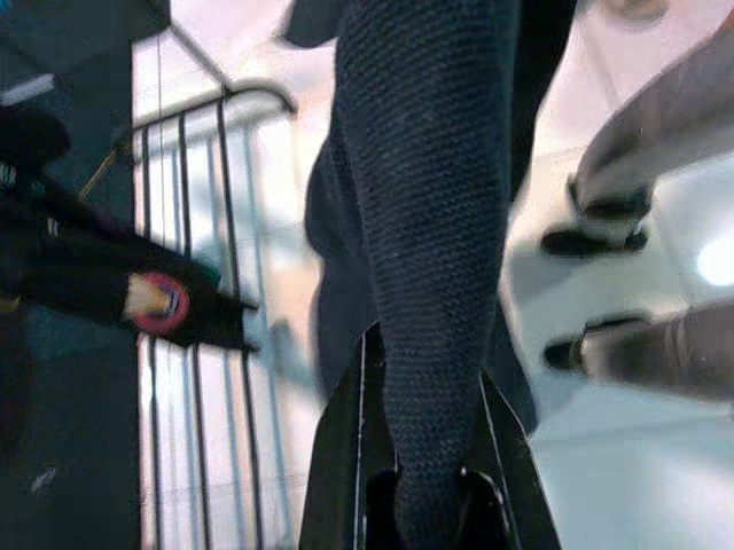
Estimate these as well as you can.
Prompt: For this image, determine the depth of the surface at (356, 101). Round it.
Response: 6 cm.

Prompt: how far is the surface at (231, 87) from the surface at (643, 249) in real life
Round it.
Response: 85 cm.

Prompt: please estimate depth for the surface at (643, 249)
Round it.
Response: 78 cm.

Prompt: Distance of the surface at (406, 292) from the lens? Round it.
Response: 6 cm.

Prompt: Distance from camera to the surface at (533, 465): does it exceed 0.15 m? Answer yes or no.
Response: No.

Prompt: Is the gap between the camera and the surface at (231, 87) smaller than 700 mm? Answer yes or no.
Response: No.

